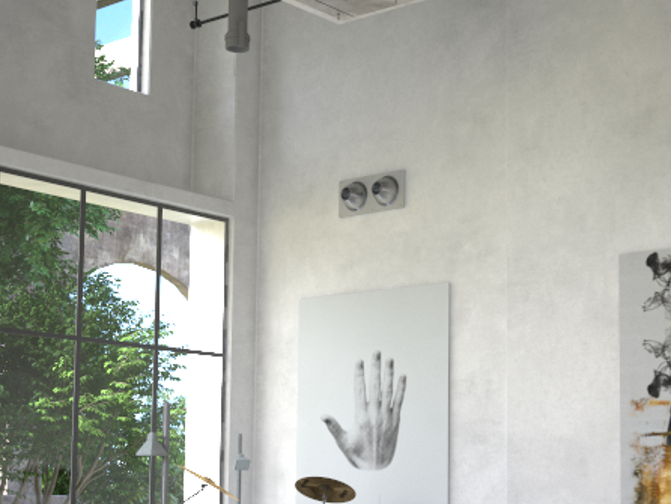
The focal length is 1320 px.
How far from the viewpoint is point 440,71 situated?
617 inches

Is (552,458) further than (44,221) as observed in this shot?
No

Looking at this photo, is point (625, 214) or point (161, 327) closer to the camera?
point (625, 214)

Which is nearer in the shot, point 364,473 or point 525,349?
point 525,349

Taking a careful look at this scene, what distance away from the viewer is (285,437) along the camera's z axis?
16.5 metres

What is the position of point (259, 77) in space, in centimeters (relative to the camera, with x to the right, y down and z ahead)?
(-98, -227, 1767)

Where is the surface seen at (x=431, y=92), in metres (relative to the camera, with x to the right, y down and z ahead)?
(1.13, -1.86, 15.72)

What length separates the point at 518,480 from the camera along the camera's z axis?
13.6 metres

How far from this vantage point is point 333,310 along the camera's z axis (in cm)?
1620

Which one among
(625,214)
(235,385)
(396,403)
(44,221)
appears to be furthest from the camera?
(44,221)

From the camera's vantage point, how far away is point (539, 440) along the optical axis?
13471mm

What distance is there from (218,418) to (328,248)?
866 inches

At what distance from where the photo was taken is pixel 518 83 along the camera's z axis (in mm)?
14331

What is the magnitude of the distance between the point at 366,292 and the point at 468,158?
6.75ft

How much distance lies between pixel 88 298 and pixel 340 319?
20.2 metres

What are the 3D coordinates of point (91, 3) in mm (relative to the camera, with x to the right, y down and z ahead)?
(-2984, -3022, 16719)

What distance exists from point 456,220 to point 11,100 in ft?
17.4

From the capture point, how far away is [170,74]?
17569 mm

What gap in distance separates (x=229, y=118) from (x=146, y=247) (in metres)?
28.5

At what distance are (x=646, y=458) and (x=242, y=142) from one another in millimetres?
7157

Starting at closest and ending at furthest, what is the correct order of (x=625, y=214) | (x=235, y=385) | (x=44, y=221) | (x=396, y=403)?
(x=625, y=214)
(x=396, y=403)
(x=235, y=385)
(x=44, y=221)

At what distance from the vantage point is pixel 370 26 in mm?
16516

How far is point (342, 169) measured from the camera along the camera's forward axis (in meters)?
16.5
